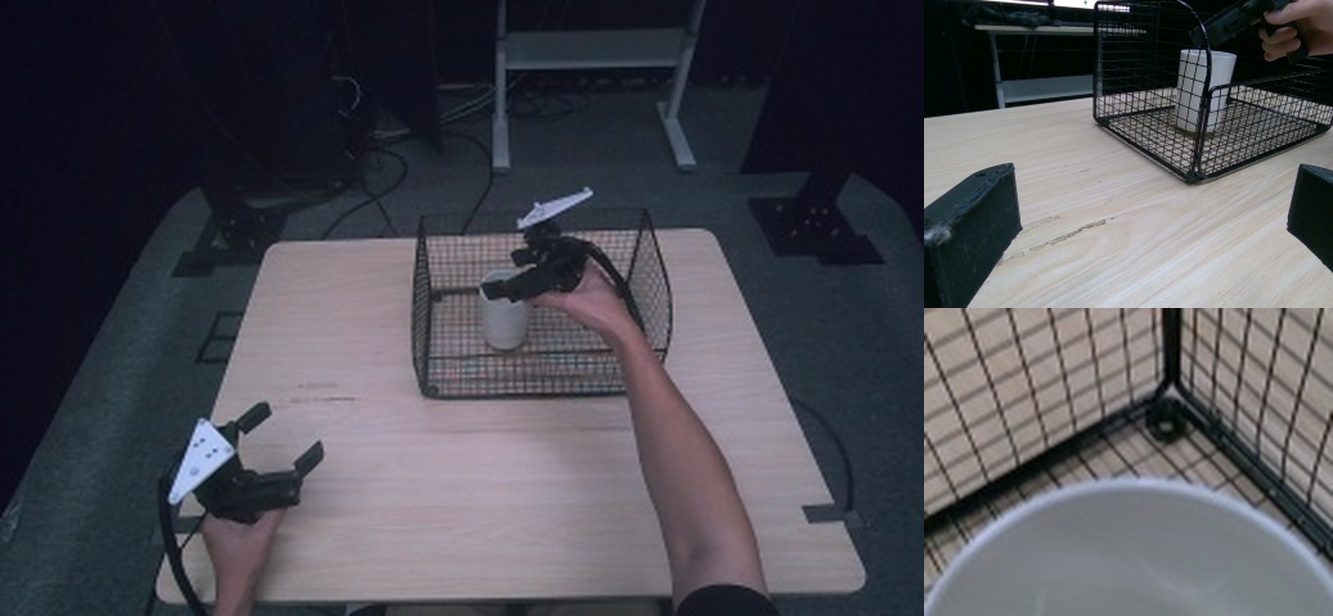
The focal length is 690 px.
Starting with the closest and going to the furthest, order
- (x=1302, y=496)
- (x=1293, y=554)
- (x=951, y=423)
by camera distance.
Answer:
1. (x=1293, y=554)
2. (x=1302, y=496)
3. (x=951, y=423)

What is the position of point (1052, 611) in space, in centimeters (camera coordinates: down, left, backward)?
(3.0, 1.6, -13.8)

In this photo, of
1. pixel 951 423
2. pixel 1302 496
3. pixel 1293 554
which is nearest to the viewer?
pixel 1293 554

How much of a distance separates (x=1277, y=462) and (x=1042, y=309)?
0.13 metres

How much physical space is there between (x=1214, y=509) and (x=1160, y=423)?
0.14 metres

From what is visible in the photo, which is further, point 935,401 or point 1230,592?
point 935,401

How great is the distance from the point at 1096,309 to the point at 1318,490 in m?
0.13

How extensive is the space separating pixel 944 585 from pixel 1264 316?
22.2cm

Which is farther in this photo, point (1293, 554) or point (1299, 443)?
point (1299, 443)

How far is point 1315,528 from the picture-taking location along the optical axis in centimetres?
23.8

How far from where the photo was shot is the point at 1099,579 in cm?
13.8

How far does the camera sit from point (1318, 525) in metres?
0.24

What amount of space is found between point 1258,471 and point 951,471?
0.378ft

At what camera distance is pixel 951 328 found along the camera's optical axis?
1.008 ft

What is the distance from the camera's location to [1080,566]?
0.13m

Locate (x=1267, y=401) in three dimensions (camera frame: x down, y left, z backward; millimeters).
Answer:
(-23, -52, -268)

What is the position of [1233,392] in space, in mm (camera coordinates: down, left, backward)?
(-27, -40, -271)

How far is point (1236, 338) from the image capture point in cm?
29.0

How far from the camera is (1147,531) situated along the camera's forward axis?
0.13 metres

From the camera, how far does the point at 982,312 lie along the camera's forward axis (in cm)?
31.1

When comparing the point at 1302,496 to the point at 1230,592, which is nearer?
the point at 1230,592

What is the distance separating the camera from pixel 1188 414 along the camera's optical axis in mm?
263

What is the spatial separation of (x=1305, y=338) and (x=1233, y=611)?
0.18 meters
